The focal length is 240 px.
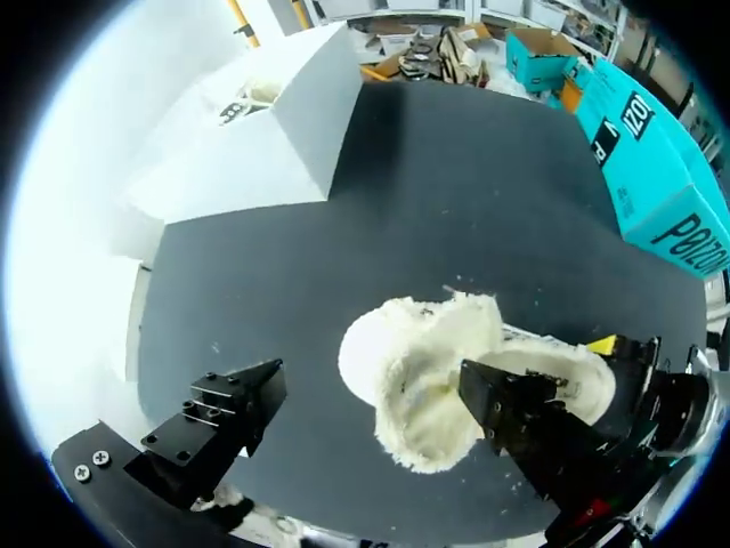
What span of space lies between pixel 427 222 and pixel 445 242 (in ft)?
0.10

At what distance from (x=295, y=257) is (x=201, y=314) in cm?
16.6

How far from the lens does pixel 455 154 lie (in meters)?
0.26

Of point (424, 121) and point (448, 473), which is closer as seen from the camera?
point (448, 473)

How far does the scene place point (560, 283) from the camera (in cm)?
19.9

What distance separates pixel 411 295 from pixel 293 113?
20.0cm

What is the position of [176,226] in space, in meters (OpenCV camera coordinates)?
(-0.364, -0.102, 0.331)

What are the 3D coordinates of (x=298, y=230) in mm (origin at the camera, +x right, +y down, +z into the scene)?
(-86, -60, 269)

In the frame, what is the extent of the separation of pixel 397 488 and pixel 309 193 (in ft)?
1.10

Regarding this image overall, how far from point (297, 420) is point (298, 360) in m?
0.07

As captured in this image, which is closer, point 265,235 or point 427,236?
point 427,236

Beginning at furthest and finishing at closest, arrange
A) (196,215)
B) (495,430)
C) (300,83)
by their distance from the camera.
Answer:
(196,215) → (300,83) → (495,430)

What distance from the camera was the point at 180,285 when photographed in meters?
0.29

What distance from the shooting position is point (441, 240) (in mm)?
236

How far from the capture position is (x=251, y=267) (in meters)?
0.27

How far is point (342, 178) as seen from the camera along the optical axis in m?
0.28

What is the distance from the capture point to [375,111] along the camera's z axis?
304 mm

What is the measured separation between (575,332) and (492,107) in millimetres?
341

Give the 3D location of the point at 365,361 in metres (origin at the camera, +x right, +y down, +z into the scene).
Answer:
(-0.005, 0.058, 0.170)

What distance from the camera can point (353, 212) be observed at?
0.26 m

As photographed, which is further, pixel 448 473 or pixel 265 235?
pixel 265 235

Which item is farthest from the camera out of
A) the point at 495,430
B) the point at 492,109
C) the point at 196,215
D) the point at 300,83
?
the point at 196,215

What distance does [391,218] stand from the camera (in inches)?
9.91
